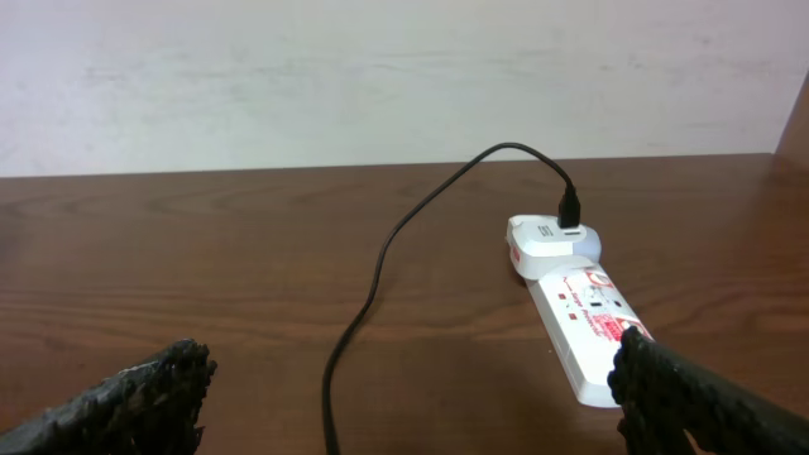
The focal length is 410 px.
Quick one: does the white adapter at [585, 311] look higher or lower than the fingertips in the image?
In the image, the white adapter at [585, 311] appears higher than the fingertips.
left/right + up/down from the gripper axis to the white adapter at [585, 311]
It's 13.7 cm right and 11.5 cm down in the gripper's frame.
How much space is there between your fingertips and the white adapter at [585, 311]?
25.5 cm away.
